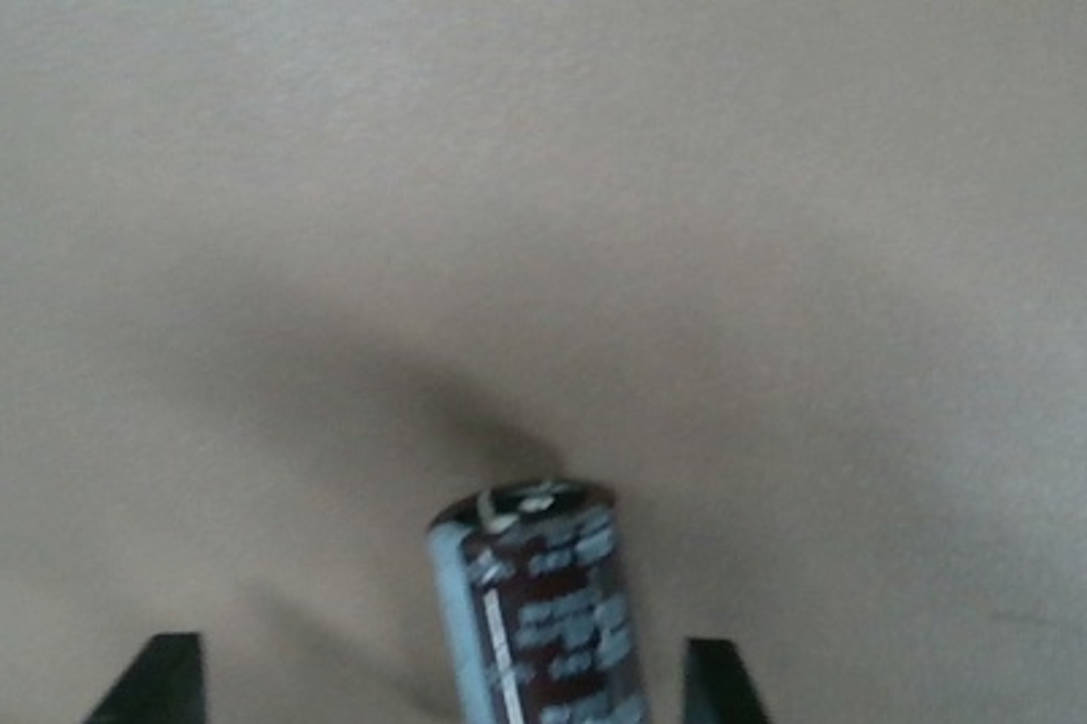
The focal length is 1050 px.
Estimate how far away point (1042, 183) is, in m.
0.176
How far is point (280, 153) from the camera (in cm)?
17.7
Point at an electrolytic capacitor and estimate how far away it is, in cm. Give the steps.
Location: (543, 652)
Opposite edges: (454, 668), (636, 637)
Size in pixels = sqrt((636 - 454)^2 + (668 - 637)^2) = 185 px
Actual size: about 2.9 cm
Depth = focal length * actual size / size in pixels = 1050 * 2.9 / 185 = 16.5 cm
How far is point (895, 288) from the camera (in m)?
0.178
